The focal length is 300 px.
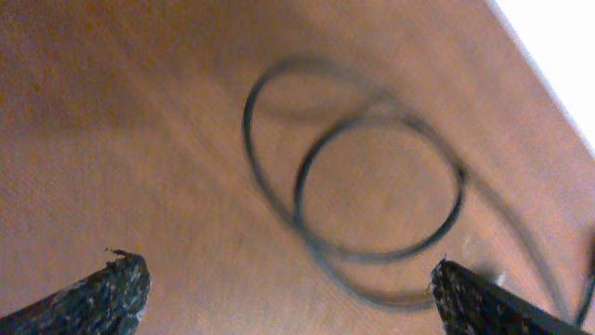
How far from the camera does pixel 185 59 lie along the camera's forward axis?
0.162 m

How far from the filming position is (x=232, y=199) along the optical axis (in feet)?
0.538

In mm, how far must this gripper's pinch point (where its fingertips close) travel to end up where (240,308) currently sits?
83

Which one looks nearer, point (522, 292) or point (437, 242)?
point (437, 242)

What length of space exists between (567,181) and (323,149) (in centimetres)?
22.9

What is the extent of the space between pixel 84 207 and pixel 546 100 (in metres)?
0.344

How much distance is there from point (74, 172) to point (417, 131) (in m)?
0.202

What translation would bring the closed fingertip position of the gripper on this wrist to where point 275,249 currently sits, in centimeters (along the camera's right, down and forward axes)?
(-1.2, 1.2, 7.4)

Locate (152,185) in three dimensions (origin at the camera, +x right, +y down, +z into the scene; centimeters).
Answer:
(-7.3, 0.9, 15.2)

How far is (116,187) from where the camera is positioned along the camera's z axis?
0.480ft

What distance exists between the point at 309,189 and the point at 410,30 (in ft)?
0.454

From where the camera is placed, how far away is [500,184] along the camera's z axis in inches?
9.07

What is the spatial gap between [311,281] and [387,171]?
84mm

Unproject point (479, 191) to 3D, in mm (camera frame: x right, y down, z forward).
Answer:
(134, 17, 223)

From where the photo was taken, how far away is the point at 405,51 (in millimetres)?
212

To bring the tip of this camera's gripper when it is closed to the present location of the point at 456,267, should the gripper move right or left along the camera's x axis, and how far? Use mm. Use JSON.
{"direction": "right", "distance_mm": 48}

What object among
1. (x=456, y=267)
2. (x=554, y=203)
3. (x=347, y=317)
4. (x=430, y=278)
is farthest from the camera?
(x=554, y=203)

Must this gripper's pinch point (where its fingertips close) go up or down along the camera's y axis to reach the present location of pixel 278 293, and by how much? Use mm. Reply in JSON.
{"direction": "down", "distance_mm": 36}

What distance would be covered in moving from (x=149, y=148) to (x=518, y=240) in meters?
0.267

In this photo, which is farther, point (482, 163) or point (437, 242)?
point (482, 163)

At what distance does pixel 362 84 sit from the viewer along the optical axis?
19.7 cm

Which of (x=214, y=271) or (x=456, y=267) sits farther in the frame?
(x=214, y=271)

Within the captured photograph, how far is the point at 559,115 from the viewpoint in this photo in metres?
0.261

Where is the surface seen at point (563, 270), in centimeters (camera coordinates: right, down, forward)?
(21.8, 8.4, 24.5)

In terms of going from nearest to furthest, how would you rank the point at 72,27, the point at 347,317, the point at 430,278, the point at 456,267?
the point at 456,267
the point at 72,27
the point at 347,317
the point at 430,278

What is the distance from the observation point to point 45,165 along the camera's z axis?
138mm

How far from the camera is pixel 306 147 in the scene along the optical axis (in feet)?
0.592
